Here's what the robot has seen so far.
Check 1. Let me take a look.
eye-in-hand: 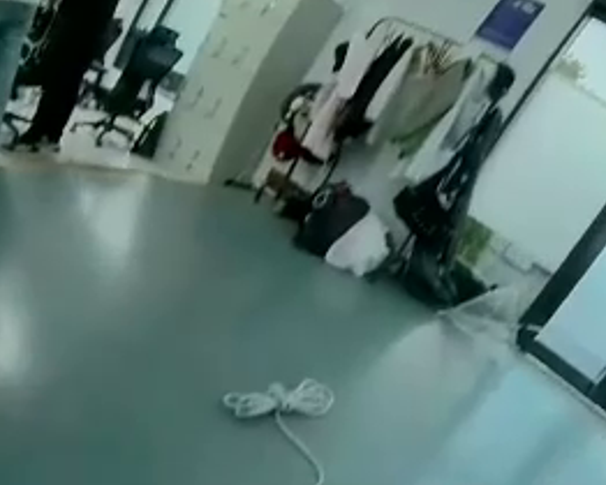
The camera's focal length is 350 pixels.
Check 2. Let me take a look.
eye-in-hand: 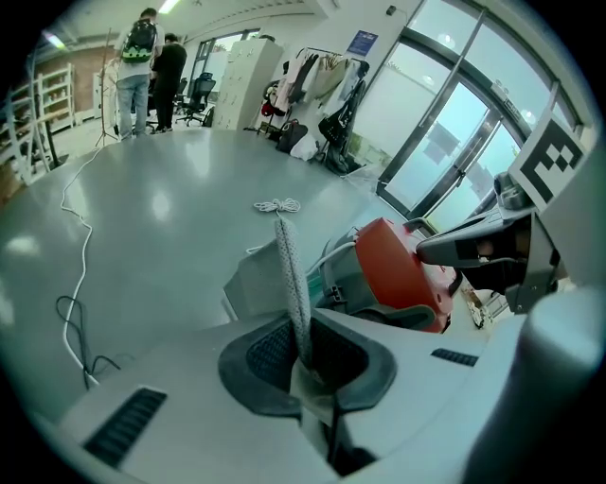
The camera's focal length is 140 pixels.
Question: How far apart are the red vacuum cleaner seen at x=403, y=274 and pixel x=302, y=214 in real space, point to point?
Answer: Roughly 0.78 meters in a straight line.

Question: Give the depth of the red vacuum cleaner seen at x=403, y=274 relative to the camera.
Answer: The depth is 0.14 meters.

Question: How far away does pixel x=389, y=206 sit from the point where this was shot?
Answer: Roughly 2.12 meters.

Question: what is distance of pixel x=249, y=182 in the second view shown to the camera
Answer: Pixel x=249, y=182 in the second view shown sits about 0.90 meters away.

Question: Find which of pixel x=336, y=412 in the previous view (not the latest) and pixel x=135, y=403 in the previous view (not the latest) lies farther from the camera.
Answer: Pixel x=336, y=412 in the previous view (not the latest) is the farther one.

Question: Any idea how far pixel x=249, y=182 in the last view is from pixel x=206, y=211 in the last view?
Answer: Close to 0.40 meters.

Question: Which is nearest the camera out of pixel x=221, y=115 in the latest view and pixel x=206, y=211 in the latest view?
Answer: pixel x=206, y=211 in the latest view

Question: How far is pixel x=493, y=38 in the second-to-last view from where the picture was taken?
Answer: I'd say 2.13 meters.

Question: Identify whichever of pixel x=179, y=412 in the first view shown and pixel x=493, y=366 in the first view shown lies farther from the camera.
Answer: That would be pixel x=493, y=366 in the first view shown.

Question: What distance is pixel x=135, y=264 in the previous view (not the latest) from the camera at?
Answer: Maybe 1.27 meters.

